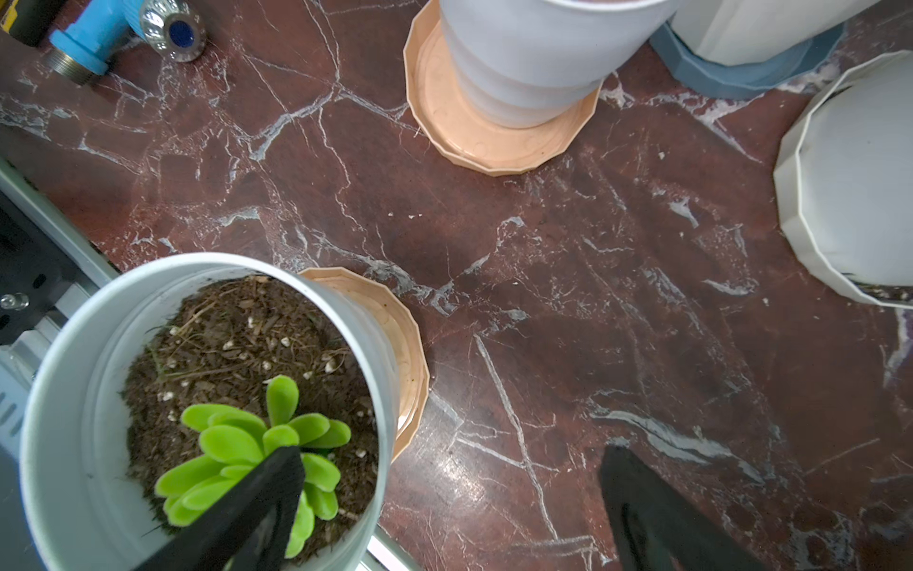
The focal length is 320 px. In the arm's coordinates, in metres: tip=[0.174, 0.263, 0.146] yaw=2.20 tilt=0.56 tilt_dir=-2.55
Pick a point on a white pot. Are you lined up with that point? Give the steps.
White pot: at (93, 524)
Spot straight below the gripper: (446, 375)
Gap right in the image ≈ -0.135 m
Gap up in the image ≈ -0.034 m
Image right, in the arm's axes = (cos(yaw), sin(yaw)) = (cos(2.20), sin(2.20)) = (-0.589, 0.808)
Image up, in the arm's axes = (-sin(yaw), cos(yaw)) = (-0.808, -0.589)
Move = gap right × image right + gap up × image up = -0.135 × (-0.589, 0.808) + (-0.034) × (-0.808, -0.589) = (0.107, -0.089) m
Target = tip + move = (0.174, 0.263) + (0.107, -0.089) = (0.281, 0.174) m
Distance to move = √(0.107² + (-0.089)²) = 0.139 m
Lined up (within 0.02 m)? 0.139 ≥ 0.02, so no
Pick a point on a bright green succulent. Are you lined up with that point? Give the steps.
Bright green succulent: at (239, 441)
Spot straight below the gripper: (446, 375)
Gap right in the image ≈ -0.075 m
Gap up in the image ≈ -0.001 m
Image right, in the arm's axes = (cos(yaw), sin(yaw)) = (cos(2.20), sin(2.20)) = (-0.589, 0.808)
Image up, in the arm's axes = (-sin(yaw), cos(yaw)) = (-0.808, -0.589)
Move = gap right × image right + gap up × image up = -0.075 × (-0.589, 0.808) + (-0.001) × (-0.808, -0.589) = (0.045, -0.060) m
Target = tip + move = (0.174, 0.263) + (0.045, -0.060) = (0.219, 0.203) m
Distance to move = √(0.045² + (-0.060)²) = 0.075 m
Lined up (within 0.02 m)? 0.075 ≥ 0.02, so no
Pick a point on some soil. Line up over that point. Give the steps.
Soil: at (248, 331)
Spot straight below the gripper: (446, 375)
Gap right in the image ≈ -0.091 m
Gap up in the image ≈ 0.033 m
Image right, in the arm's axes = (cos(yaw), sin(yaw)) = (cos(2.20), sin(2.20)) = (-0.589, 0.808)
Image up, in the arm's axes = (-sin(yaw), cos(yaw)) = (-0.808, -0.589)
Move = gap right × image right + gap up × image up = -0.091 × (-0.589, 0.808) + 0.033 × (-0.808, -0.589) = (0.027, -0.093) m
Target = tip + move = (0.174, 0.263) + (0.027, -0.093) = (0.201, 0.170) m
Distance to move = √(0.027² + (-0.093)²) = 0.097 m
Lined up already (within 0.02 m)? 0.097 ≥ 0.02, so no
